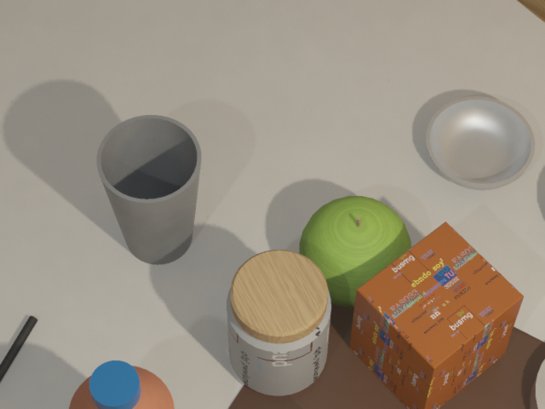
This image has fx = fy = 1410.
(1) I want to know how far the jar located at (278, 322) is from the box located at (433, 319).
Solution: It comes to 0.103 m.
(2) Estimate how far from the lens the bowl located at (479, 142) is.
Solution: I'd estimate 1.114 m.
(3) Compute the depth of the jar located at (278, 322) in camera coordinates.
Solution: 0.925 m from the camera.
